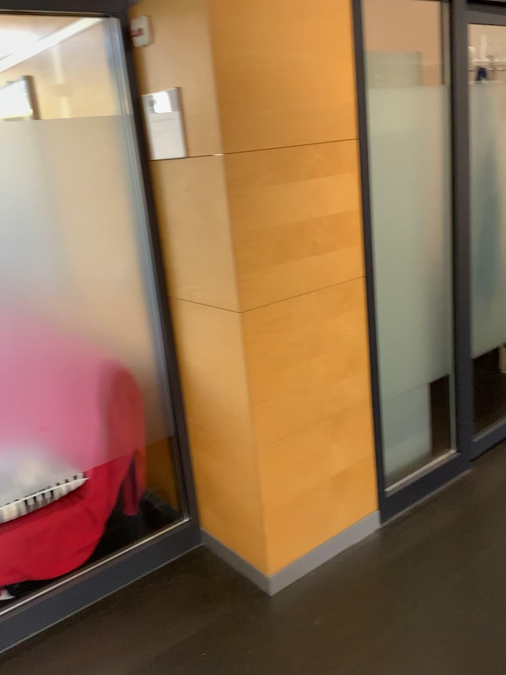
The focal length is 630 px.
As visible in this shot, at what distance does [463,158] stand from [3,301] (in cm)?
206

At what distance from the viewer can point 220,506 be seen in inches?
94.9

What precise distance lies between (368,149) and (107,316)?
4.04ft

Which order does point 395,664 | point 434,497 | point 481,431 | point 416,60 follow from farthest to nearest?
point 481,431 → point 434,497 → point 416,60 → point 395,664

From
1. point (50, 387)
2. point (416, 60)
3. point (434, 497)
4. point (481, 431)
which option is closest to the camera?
point (50, 387)

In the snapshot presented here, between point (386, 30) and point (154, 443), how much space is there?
6.33 feet

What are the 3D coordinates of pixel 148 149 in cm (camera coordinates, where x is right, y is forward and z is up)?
(-36, 215, 64)

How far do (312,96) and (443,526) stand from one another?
1766 millimetres

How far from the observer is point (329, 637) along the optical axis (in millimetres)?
2103

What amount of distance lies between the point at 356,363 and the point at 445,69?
124 cm

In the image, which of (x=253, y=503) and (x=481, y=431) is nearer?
(x=253, y=503)

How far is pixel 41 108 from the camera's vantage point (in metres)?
2.69

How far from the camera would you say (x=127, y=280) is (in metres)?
2.33

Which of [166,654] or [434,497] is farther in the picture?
[434,497]

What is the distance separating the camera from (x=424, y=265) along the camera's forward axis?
273cm

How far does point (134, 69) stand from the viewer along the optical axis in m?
2.09

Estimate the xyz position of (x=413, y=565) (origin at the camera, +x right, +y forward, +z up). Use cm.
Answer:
(60, 240, -86)

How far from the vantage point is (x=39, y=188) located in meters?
2.06

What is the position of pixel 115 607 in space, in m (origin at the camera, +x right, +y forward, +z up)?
(-0.51, 2.36, -0.99)

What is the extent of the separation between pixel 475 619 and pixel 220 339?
1252 millimetres

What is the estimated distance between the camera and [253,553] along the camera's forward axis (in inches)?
92.3

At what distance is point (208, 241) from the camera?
6.65ft

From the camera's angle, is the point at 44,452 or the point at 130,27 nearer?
the point at 130,27
